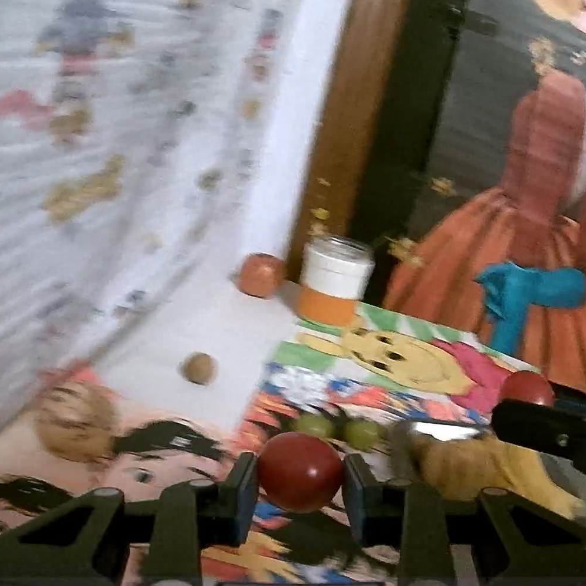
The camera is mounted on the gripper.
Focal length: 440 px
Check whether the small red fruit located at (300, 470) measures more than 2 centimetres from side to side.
Yes.
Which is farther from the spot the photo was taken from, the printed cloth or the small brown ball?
The small brown ball.
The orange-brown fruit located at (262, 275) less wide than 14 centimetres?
Yes.
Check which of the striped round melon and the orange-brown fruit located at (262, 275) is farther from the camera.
The orange-brown fruit.
